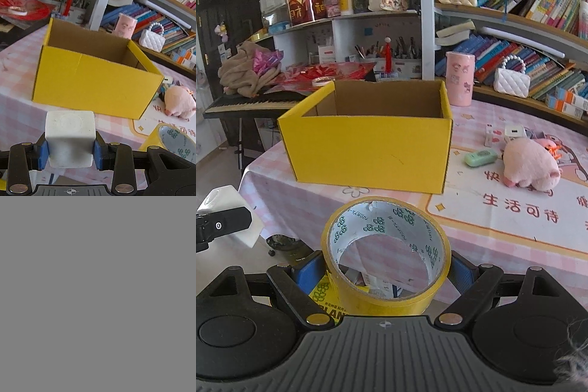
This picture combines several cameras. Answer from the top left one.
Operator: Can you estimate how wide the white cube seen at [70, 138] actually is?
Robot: 0.034 m.
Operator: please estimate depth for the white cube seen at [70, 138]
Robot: 0.121 m.
